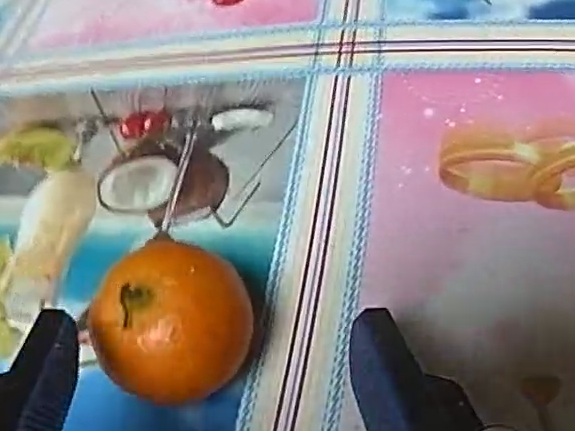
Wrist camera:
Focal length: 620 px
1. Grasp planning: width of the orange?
A grasp on the orange requires a jaw opening of about 3.3 cm.
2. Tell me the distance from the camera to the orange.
The photo places the orange at a depth of 11.8 cm.
